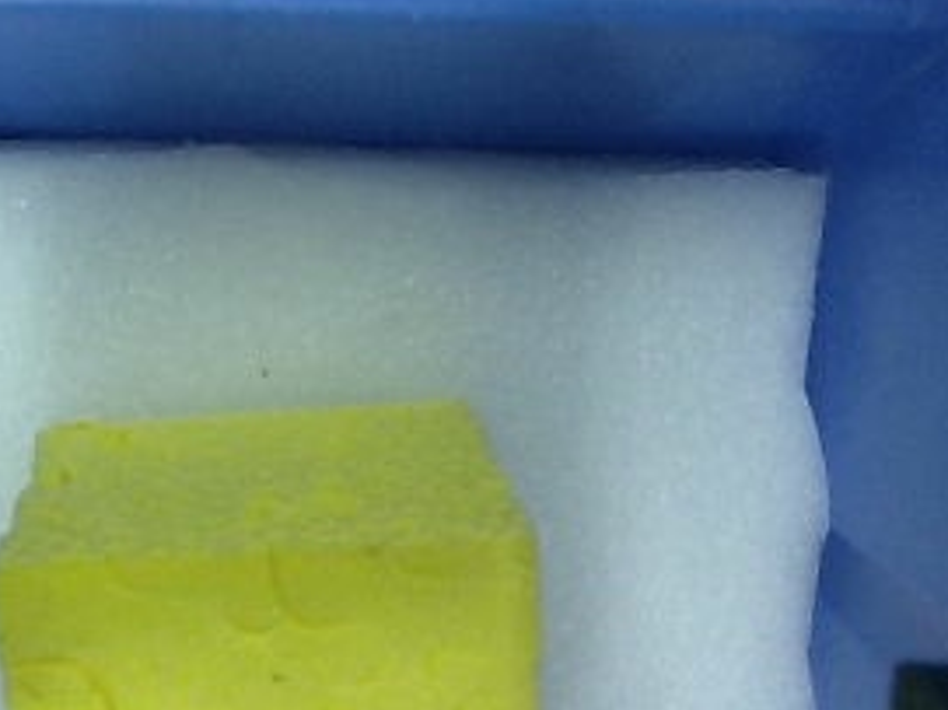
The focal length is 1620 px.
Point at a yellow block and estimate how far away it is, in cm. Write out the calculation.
Pixel: (281, 687)
Edge pixels: (8, 700), (536, 681)
Span in the image = √((536 − 8)² + (700 − 681)²) = 528 px
Real span ≈ 5.5 cm
Depth = focal length × real span / span in the image = 1620 × 5.5 / 528 = 16.9 cm
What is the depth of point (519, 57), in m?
0.200
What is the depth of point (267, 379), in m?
0.226
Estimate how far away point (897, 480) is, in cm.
20.7
